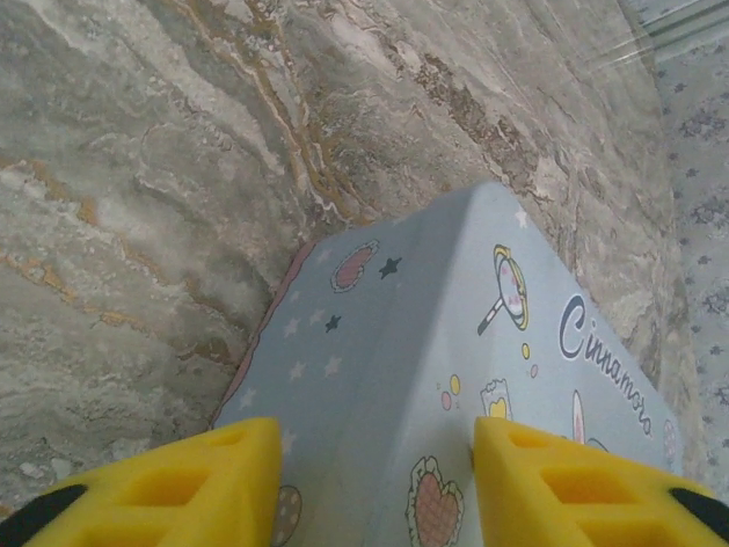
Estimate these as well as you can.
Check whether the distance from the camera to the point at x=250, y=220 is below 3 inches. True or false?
False
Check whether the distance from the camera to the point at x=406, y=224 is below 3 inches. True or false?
False
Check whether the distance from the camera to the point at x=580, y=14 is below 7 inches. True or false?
False
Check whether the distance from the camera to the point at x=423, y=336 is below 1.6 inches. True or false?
False
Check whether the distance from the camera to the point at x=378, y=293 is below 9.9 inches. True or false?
True
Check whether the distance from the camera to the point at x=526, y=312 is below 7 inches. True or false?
True
